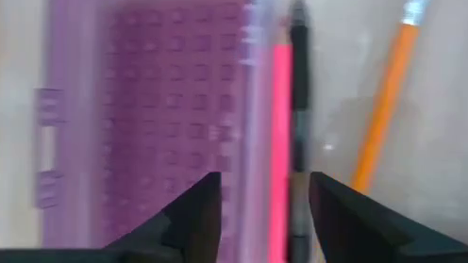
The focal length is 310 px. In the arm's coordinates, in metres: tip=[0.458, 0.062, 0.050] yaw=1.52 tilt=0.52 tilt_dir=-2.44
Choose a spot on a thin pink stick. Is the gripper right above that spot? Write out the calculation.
Thin pink stick: pixel (279, 140)
Where the gripper would land: (287, 177)
Error right in the image: about -0.003 m
Error up in the image: about 0.016 m
Image right, in the arm's axes = (cos(yaw), sin(yaw)) = (cos(1.52), sin(1.52)) = (0.051, 0.999)
Image up, in the arm's axes = (-sin(yaw), cos(yaw)) = (-0.999, 0.051)
Move = error right * image right + error up * image up = -0.003 * (0.051, 0.999) + 0.016 * (-0.999, 0.051) = (-0.016, -0.002) m
Goal = tip + move = (0.458, 0.062) + (-0.016, -0.002) = (0.442, 0.060) m
Distance to move = sqrt((-0.016)^2 + (-0.002)^2) = 0.016 m
Lined up (within 0.02 m)? 0.016 < 0.02, so yes
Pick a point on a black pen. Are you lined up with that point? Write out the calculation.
Black pen: pixel (298, 123)
Where the gripper would land: (287, 177)
Error right in the image: about 0.005 m
Error up in the image: about 0.024 m
Image right, in the arm's axes = (cos(yaw), sin(yaw)) = (cos(1.52), sin(1.52)) = (0.051, 0.999)
Image up, in the arm's axes = (-sin(yaw), cos(yaw)) = (-0.999, 0.051)
Move = error right * image right + error up * image up = 0.005 * (0.051, 0.999) + 0.024 * (-0.999, 0.051) = (-0.024, 0.006) m
Goal = tip + move = (0.458, 0.062) + (-0.024, 0.006) = (0.434, 0.068) m
Distance to move = sqrt((-0.024)^2 + 0.006^2) = 0.025 m
Lined up (within 0.02 m)? 0.025 >= 0.02, so no
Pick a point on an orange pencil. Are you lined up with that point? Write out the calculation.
Orange pencil: pixel (378, 123)
Where the gripper would land: (287, 177)
Error right in the image: about 0.039 m
Error up in the image: about 0.024 m
Image right, in the arm's axes = (cos(yaw), sin(yaw)) = (cos(1.52), sin(1.52)) = (0.051, 0.999)
Image up, in the arm's axes = (-sin(yaw), cos(yaw)) = (-0.999, 0.051)
Move = error right * image right + error up * image up = 0.039 * (0.051, 0.999) + 0.024 * (-0.999, 0.051) = (-0.022, 0.040) m
Goal = tip + move = (0.458, 0.062) + (-0.022, 0.040) = (0.436, 0.102) m
Distance to move = sqrt((-0.022)^2 + 0.040^2) = 0.046 m
Lined up (within 0.02 m)? 0.046 >= 0.02, so no
